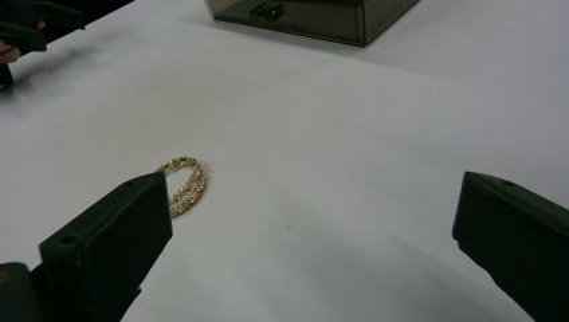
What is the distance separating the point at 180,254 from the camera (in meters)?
0.153

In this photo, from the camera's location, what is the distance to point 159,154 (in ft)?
0.704

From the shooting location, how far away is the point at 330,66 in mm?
235

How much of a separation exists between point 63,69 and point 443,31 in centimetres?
46.8

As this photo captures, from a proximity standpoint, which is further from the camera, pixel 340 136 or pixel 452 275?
pixel 340 136

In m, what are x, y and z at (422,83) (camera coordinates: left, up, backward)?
(-0.092, 0.052, -0.193)

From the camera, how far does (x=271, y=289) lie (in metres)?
0.129

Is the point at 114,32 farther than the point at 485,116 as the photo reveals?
Yes

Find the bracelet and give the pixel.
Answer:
(185, 183)

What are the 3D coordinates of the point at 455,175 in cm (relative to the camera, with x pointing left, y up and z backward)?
(-8.5, -0.7, -14.2)

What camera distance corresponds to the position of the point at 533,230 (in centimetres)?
6.3

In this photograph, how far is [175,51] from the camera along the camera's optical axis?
1.118 feet

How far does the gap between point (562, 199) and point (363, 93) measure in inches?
4.72

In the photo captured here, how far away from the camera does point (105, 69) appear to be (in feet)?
1.189

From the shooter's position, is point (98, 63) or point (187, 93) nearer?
point (187, 93)

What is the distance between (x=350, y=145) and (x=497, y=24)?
15.7 cm

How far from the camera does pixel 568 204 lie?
0.120 meters

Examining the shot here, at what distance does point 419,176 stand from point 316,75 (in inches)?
4.77
